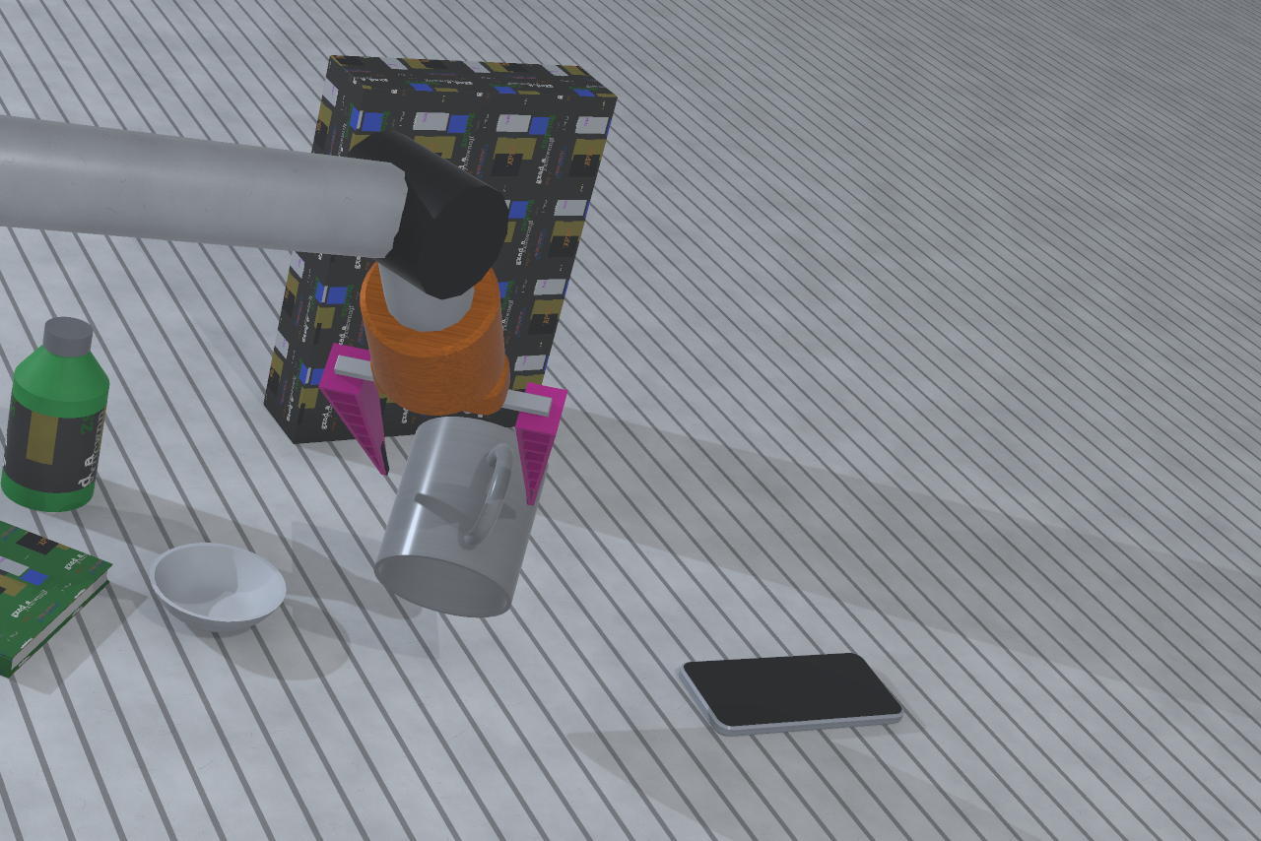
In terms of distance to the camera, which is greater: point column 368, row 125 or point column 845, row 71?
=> point column 845, row 71
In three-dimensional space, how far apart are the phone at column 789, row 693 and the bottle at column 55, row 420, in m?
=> 0.51
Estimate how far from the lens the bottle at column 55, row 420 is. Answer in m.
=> 1.27
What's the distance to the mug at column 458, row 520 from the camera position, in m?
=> 1.16
